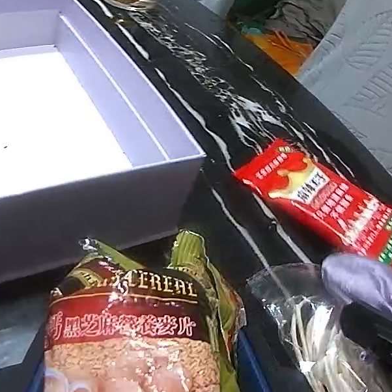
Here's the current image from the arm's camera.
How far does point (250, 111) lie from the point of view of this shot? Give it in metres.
I'd estimate 0.35 metres.
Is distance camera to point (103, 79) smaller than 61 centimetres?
yes
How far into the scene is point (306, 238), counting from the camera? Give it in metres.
That's 0.26 metres.
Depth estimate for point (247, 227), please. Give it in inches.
10 inches from the camera.
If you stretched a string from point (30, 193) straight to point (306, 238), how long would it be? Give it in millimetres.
Just about 182 millimetres.
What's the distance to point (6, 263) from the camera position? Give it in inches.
The camera is 6 inches from point (6, 263).
